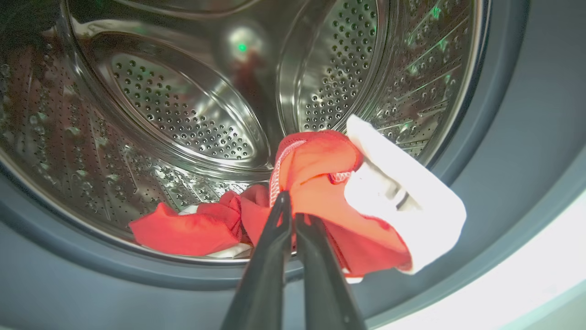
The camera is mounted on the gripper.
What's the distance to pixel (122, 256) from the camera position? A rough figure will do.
8 inches
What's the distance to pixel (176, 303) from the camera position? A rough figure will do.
8 inches
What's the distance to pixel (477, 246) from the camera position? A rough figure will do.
5 inches
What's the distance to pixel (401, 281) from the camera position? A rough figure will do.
6 inches
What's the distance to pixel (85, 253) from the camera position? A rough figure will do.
7 inches
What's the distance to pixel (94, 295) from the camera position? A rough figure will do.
7 inches
